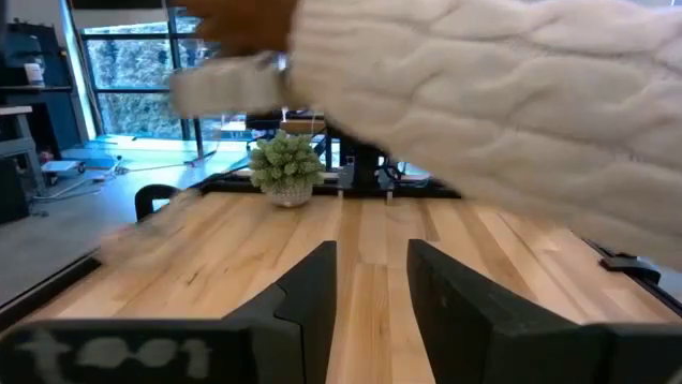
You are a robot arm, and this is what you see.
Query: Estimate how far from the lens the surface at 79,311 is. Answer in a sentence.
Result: It's roughly 0.392 m from the lens.
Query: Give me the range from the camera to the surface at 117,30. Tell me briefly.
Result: Approximately 4.205 m.
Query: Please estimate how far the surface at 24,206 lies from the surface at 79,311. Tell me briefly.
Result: Looks like 3.519 m.
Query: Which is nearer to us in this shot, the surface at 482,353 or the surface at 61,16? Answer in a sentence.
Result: The surface at 482,353 is closer to the camera.
